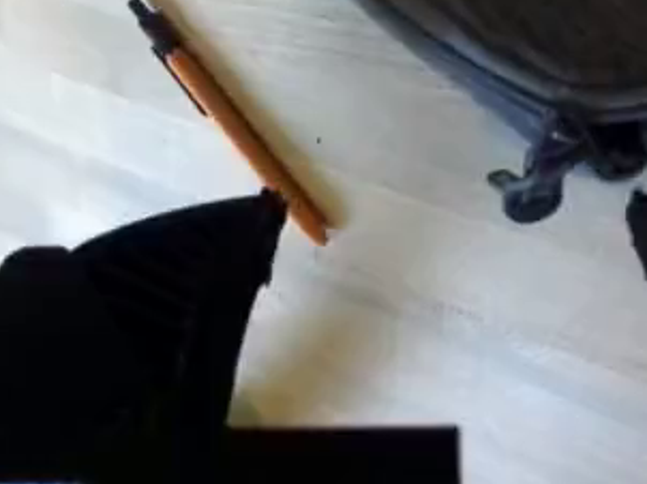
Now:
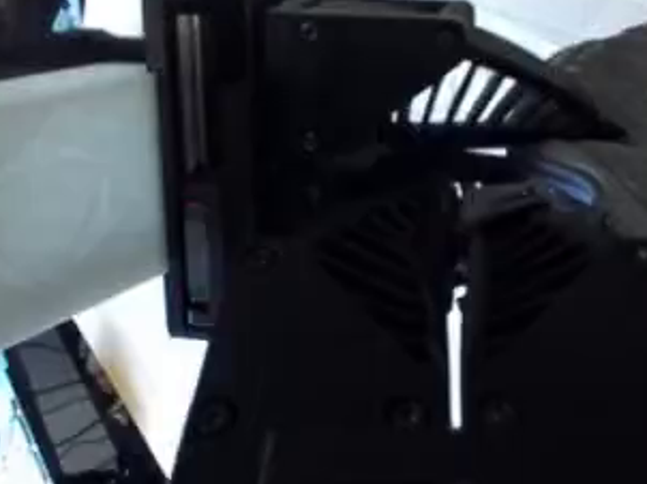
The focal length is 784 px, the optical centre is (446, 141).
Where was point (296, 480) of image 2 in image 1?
on the gripper
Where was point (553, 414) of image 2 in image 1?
on the gripper
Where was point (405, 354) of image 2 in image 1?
on the gripper
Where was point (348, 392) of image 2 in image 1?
on the gripper
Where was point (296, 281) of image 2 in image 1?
on the gripper
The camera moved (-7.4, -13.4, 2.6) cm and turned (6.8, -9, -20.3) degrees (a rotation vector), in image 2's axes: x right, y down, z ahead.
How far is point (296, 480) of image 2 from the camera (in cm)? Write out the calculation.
Same point in image 1: it moves with the camera, so can't triangulate
Estimated depth ≈ 9.9 cm
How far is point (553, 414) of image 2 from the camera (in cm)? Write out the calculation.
Same point in image 1: it moves with the camera, so can't triangulate
Estimated depth ≈ 10.9 cm
